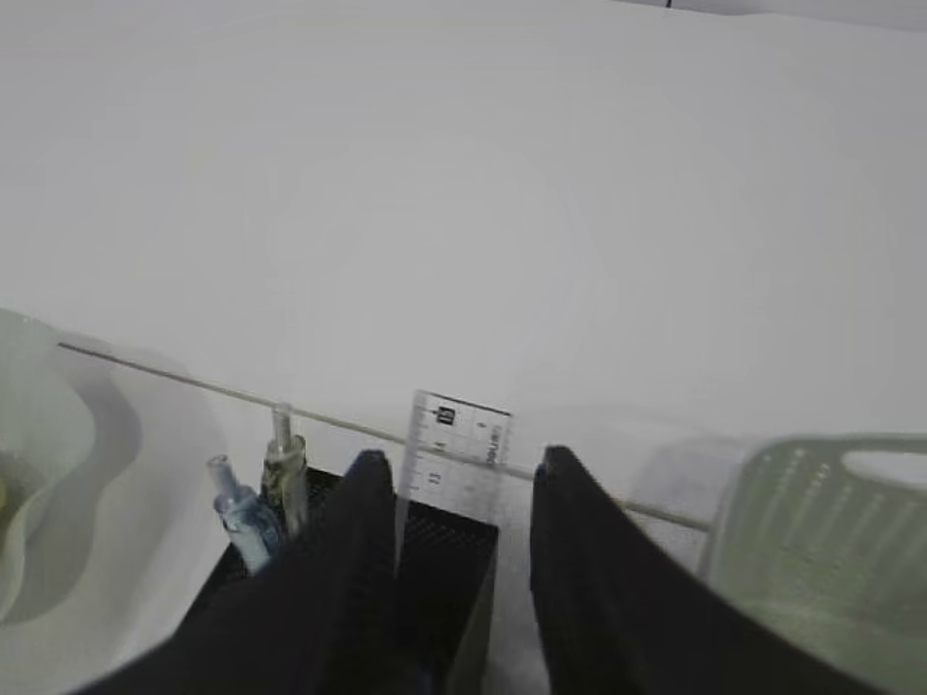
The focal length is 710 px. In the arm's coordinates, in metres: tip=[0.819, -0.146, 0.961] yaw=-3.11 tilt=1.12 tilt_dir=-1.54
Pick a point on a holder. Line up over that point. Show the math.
Holder: at (449, 578)
Where the gripper would land: (457, 627)
Error right in the picture ≈ -0.002 m
Error up in the picture ≈ 0.014 m
Picture right, in the arm's axes = (cos(yaw), sin(yaw)) = (cos(-3.11), sin(-3.11)) = (-1.000, -0.032)
Picture up, in the arm's axes = (-sin(yaw), cos(yaw)) = (0.032, -1.000)
Move = error right * picture right + error up * picture up = -0.002 * (-1.000, -0.032) + 0.014 * (0.032, -1.000) = (0.002, -0.014) m
Target = tip + move = (0.819, -0.146) + (0.002, -0.014) = (0.821, -0.160) m
Length of the move = sqrt(0.002^2 + (-0.014)^2) = 0.014 m
Lined up to begin with (within 0.02 m)? 0.014 < 0.02, so yes
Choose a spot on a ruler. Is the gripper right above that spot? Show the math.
Ruler: at (458, 452)
Where the gripper would land: (457, 627)
Error right in the picture ≈ 0.001 m
Error up in the picture ≈ 0.042 m
Picture right, in the arm's axes = (cos(yaw), sin(yaw)) = (cos(-3.11), sin(-3.11)) = (-1.000, -0.032)
Picture up, in the arm's axes = (-sin(yaw), cos(yaw)) = (0.032, -1.000)
Move = error right * picture right + error up * picture up = 0.001 * (-1.000, -0.032) + 0.042 * (0.032, -1.000) = (0.000, -0.042) m
Target = tip + move = (0.819, -0.146) + (0.000, -0.042) = (0.819, -0.188) m
Length of the move = sqrt(0.000^2 + (-0.042)^2) = 0.042 m
Lined up (within 0.02 m)? 0.042 >= 0.02, so no
